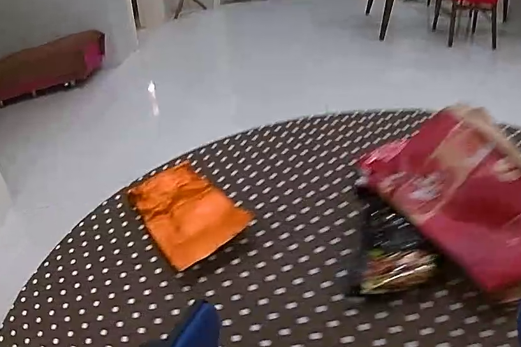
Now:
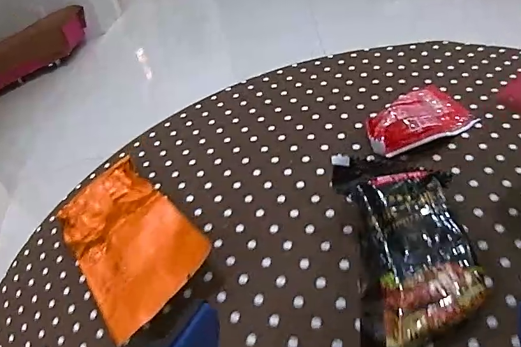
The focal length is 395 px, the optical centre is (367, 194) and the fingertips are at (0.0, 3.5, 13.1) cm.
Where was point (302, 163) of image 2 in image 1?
[306, 197]
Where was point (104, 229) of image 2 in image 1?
[170, 204]
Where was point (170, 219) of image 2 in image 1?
[223, 204]
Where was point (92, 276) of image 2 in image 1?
[158, 232]
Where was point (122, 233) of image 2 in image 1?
[182, 209]
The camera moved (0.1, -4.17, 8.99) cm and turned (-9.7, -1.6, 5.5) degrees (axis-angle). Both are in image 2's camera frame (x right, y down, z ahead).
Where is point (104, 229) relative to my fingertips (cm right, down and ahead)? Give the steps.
Same point in image 1: (170, 204)
Lens distortion: too large to triangulate
Estimated depth ≈ 17.3 cm
Right of the camera ≈ -13.8 cm
Down from the camera ≈ 1.8 cm
Offset = (right, down, depth) − fingertips = (-13.8, 1.8, 17.3) − (0.0, 3.5, 13.1) = (-13.8, -1.7, 4.2) cm
Between the fingers? no
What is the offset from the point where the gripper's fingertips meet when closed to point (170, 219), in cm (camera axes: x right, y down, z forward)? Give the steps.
Same point in image 1: (223, 204)
Lens distortion: significant, but it mostly cancels in the depth
Corrected for the turn = (223, 204) rotated by (9.7, 1.6, -5.5) degrees = (233, 150)
Shift in y = 150 − 219 = -69 px
Pixels from centre = 150 − 194 = -44 px
Depth = (focal length × move down − pixels from centre × move ahead) / shift = (395 × (-4.17) − (-44) × 8.99) / (-69) = (-1647.15 − (-395.56)) / (-69) = -1251.59 / (-69) = 18.1 cm
Right of the camera ≈ -9.9 cm
Down from the camera ≈ 1.3 cm
Offset = (right, down, depth) − fingertips = (-9.9, 1.3, 18.1) − (0.0, 3.5, 13.1) = (-9.9, -2.2, 5.0) cm
Between the fingers? no
